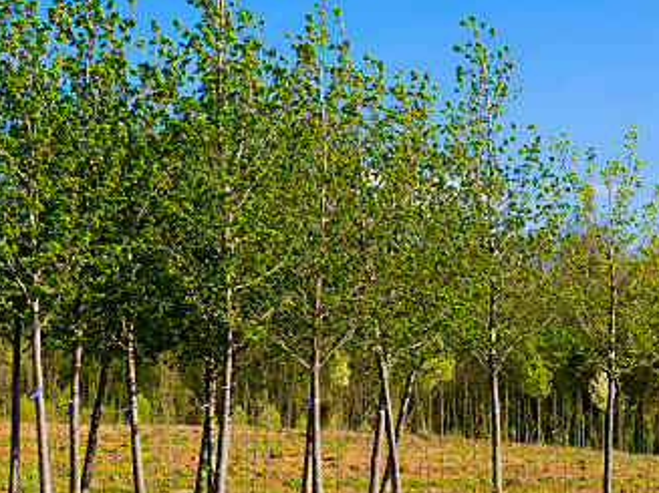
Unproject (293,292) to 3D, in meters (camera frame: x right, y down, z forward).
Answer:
(-0.60, 0.76, 17.25)

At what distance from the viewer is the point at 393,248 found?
18.6 meters

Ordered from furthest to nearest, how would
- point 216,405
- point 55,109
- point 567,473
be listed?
point 567,473
point 216,405
point 55,109

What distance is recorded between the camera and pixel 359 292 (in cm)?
1862

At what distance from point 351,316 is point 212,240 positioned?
2.92m

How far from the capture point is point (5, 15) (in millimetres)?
16071

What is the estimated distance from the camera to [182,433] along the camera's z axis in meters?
36.2

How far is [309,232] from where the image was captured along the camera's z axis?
1781cm

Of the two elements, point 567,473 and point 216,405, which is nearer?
point 216,405

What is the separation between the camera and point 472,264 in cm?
1981

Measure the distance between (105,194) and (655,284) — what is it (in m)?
11.3

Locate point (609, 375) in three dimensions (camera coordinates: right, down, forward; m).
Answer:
(5.42, 2.52, 21.01)

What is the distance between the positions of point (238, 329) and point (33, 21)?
5.80 metres

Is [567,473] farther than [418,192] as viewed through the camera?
Yes

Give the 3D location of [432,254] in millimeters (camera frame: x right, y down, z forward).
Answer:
(1824, 148, 19073)

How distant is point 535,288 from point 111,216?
8.64m

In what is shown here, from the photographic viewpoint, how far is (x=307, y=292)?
17.6m

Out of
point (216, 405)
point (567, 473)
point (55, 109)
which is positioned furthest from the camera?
point (567, 473)

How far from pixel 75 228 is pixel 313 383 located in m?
4.63

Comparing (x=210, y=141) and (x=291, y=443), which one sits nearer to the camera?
(x=210, y=141)

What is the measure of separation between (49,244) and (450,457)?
22534 millimetres

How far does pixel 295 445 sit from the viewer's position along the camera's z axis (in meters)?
33.7

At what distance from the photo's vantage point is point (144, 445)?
31666mm
